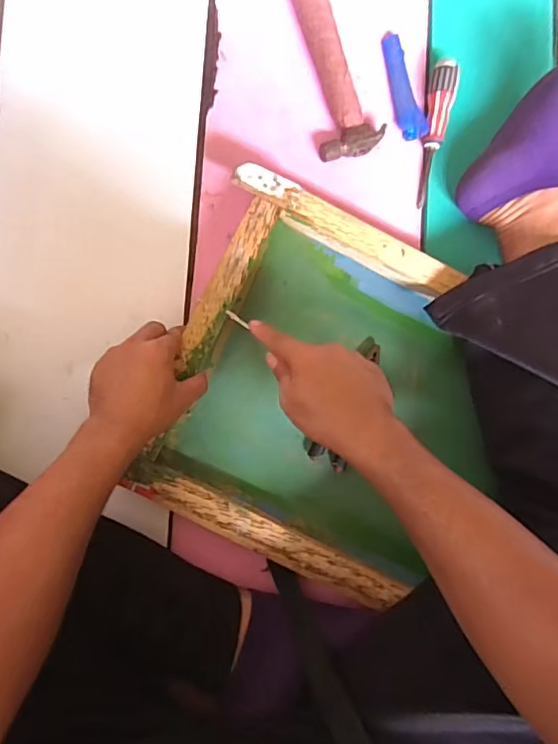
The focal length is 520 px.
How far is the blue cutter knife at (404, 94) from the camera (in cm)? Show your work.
Opposite edges: (384, 34), (419, 140)
Physical size across the view ≈ 13.8 cm
Size in pixels = sqrt((419 - 384)^2 + (140 - 34)^2) = 112 px
Depth = focal length * physical size / size in pixels = 520 * 13.8 / 112 = 64.1 cm
